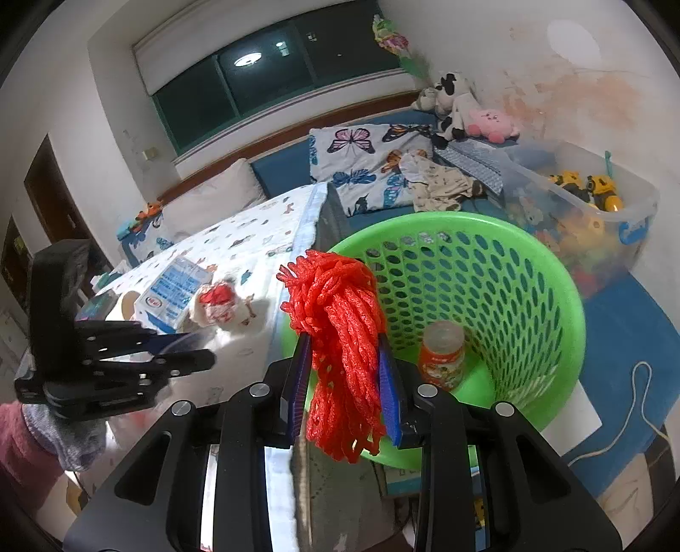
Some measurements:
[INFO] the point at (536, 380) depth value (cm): 17.7
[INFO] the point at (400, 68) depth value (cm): 151.7
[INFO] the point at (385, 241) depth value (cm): 31.1
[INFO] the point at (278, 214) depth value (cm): 51.9
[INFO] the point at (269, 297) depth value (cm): 29.9
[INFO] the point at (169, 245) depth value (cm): 130.3
